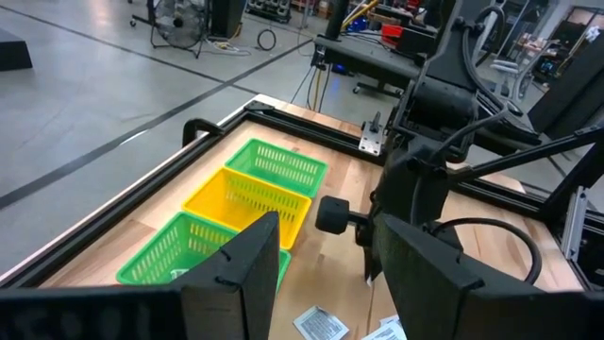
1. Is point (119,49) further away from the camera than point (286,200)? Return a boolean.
True
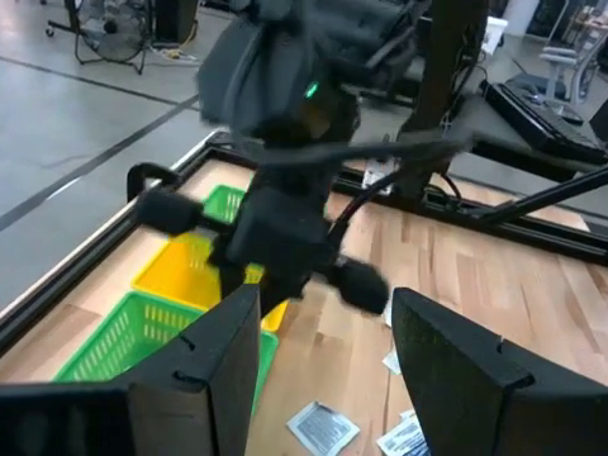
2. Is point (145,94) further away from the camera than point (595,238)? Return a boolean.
True
